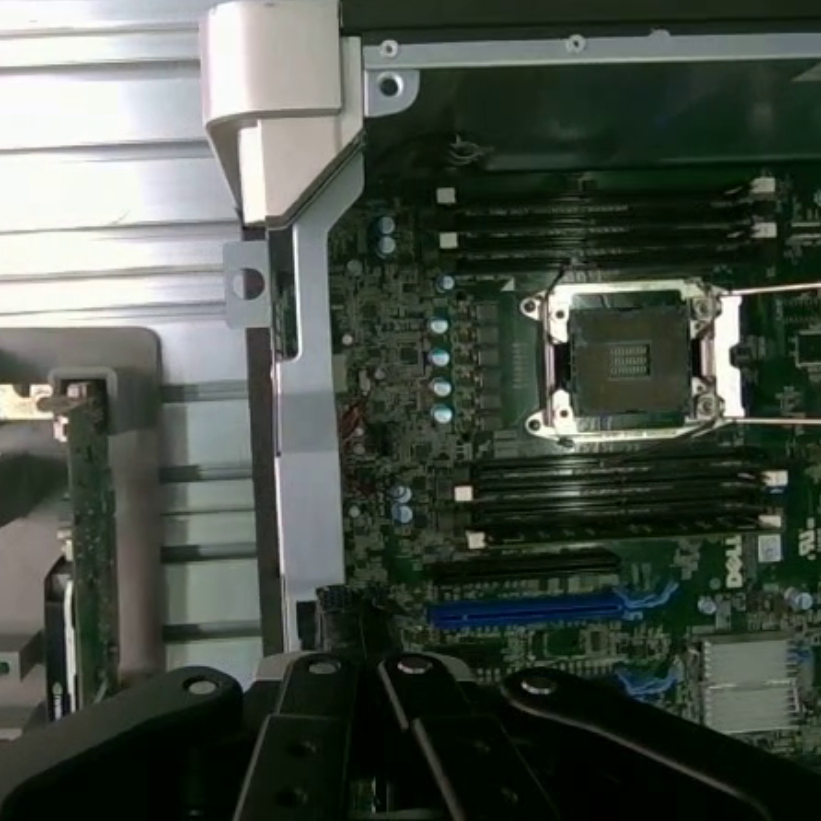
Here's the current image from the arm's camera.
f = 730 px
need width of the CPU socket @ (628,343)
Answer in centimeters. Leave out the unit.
8.2

